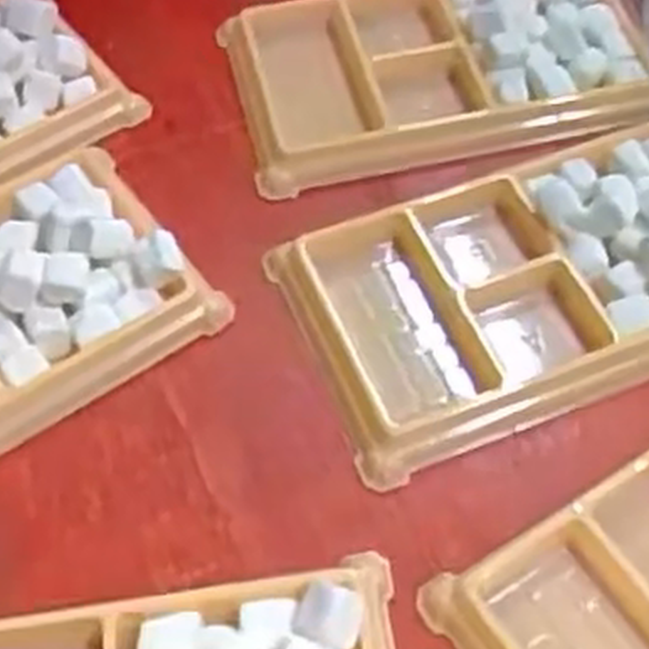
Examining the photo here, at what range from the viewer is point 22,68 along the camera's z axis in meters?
0.363

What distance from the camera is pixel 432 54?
0.367 m

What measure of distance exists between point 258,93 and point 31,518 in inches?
6.05

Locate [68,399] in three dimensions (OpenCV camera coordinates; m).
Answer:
(-0.068, 0.019, 0.313)

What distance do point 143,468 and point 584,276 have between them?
0.129m

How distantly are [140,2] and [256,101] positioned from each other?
0.226 feet

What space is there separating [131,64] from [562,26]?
14.3 cm

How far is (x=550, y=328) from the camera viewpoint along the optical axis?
1.076 feet

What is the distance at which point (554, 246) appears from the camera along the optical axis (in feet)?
1.059

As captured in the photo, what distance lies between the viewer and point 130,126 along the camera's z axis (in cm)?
36.6

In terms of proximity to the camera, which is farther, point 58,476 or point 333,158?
point 333,158

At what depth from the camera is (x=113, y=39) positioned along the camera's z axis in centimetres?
39.2

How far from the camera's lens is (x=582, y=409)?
0.308 metres

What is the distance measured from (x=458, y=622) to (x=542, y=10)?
201 millimetres

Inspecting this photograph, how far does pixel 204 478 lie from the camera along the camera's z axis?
0.303 meters

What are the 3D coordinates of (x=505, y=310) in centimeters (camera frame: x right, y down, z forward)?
(5.1, -0.4, 32.5)

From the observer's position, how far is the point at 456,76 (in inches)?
14.49

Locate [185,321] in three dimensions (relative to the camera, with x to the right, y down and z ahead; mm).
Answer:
(-38, -1, 320)

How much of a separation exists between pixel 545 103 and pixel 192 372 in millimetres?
134
